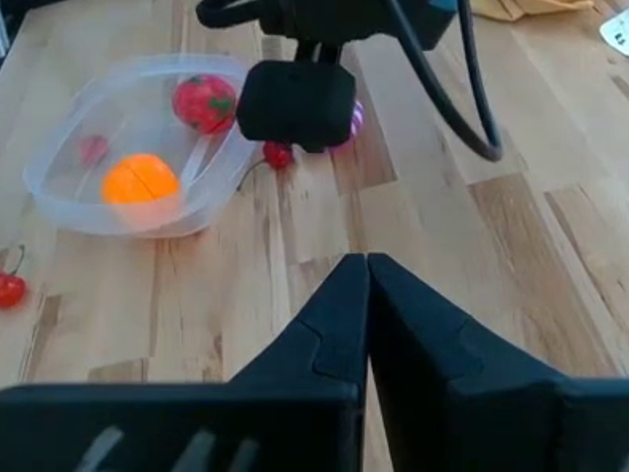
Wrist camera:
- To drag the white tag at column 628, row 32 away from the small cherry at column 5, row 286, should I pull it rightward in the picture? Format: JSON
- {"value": "yes"}
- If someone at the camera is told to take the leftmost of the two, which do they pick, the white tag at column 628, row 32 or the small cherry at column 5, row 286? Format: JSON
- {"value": "the small cherry"}
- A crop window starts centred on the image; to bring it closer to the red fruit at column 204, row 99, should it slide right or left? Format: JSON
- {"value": "left"}
